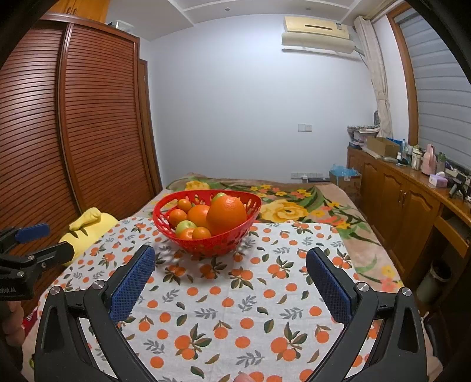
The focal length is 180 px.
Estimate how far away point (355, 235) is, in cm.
74.6
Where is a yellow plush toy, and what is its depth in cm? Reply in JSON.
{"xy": [94, 223], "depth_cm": 67.9}
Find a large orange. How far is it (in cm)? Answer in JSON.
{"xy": [226, 214], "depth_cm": 31.8}
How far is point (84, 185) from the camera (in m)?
0.762
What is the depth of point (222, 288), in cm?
29.9
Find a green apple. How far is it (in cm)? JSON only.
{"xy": [184, 224], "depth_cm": 38.5}
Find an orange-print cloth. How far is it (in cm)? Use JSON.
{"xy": [249, 311], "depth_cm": 24.7}
